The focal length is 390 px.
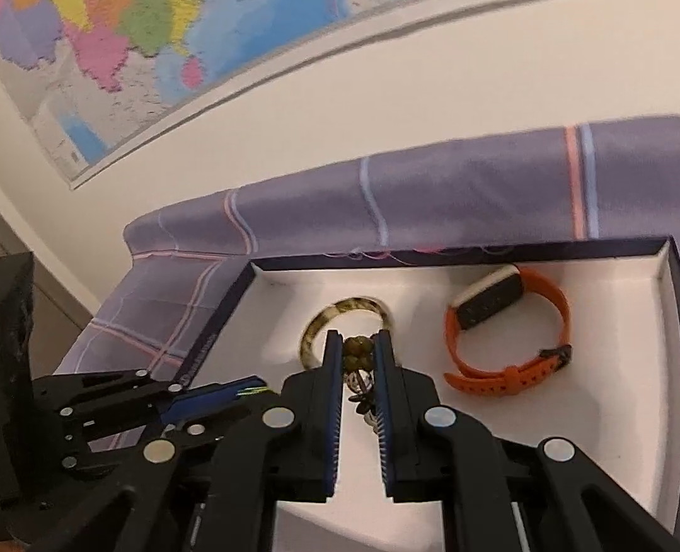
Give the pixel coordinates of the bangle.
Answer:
[317, 337]

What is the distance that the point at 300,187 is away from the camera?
35.1 cm

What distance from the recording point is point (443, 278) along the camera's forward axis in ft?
0.755

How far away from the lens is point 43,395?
158 mm

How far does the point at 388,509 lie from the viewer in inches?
6.37

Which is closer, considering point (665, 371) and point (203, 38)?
point (665, 371)

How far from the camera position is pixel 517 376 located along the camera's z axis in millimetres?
160

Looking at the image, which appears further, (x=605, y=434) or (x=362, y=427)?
(x=362, y=427)

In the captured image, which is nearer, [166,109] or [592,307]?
[592,307]

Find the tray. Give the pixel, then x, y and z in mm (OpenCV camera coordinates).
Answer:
(679,343), at (152, 35, 123)

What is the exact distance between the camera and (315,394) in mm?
94

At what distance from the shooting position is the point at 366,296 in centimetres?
26.1

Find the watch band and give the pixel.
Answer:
[509,343]

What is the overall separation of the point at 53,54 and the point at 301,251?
449 mm

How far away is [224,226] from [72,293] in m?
1.246

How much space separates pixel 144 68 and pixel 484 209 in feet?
1.174

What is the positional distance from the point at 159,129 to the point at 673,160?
492 millimetres

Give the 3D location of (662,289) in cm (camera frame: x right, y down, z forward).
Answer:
(17.0, 1.1, 15.3)

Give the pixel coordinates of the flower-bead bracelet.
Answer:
[359, 352]

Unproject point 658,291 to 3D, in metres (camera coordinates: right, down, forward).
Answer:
(0.169, 0.012, 0.155)

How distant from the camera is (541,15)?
171 mm
